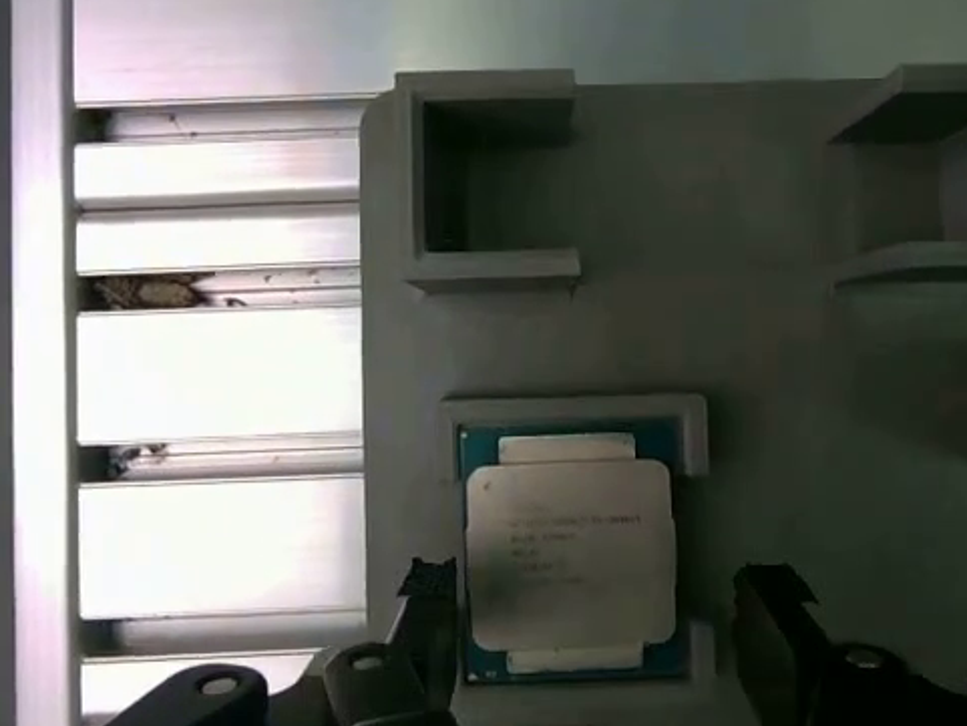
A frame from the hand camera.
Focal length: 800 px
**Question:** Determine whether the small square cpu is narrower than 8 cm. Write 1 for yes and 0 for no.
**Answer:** 1

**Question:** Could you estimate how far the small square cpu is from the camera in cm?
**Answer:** 16.6

